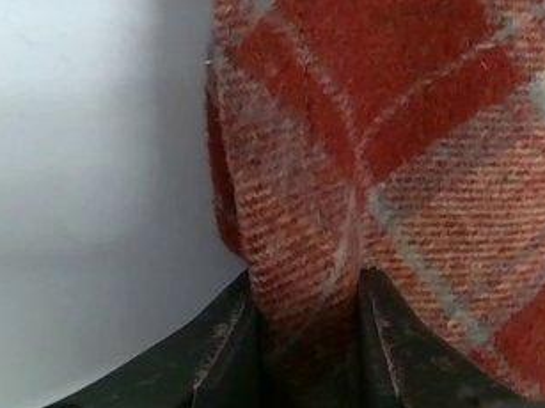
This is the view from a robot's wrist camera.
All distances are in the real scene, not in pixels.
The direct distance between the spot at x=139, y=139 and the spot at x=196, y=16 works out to 24 millimeters.
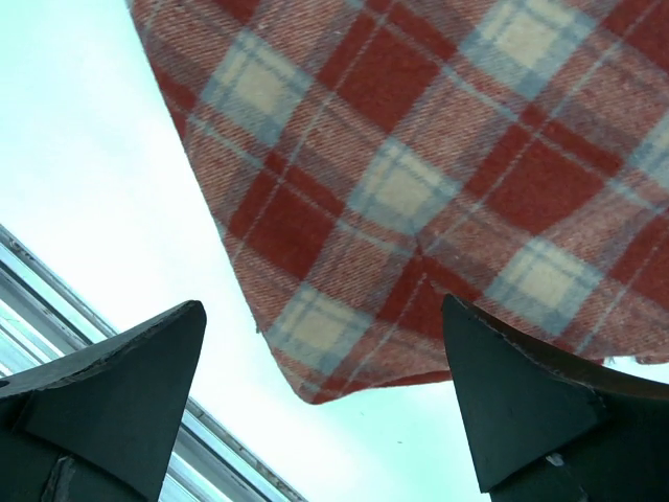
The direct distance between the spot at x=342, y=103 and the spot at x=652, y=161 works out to 157 millimeters.
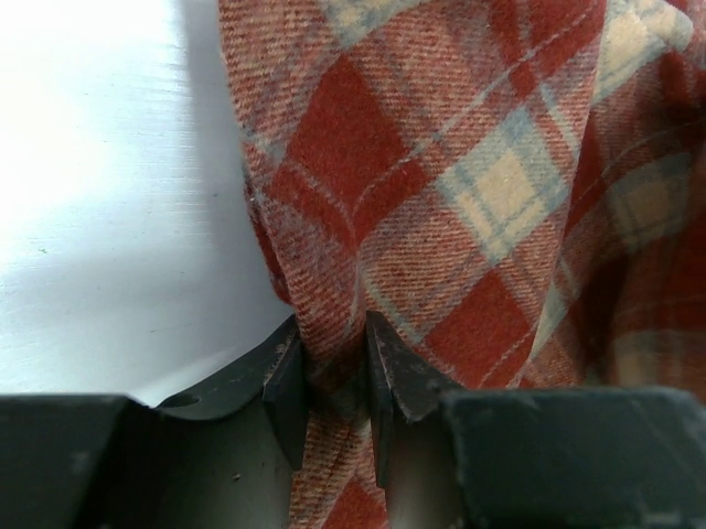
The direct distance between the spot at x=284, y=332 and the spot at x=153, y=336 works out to 42 millimeters.
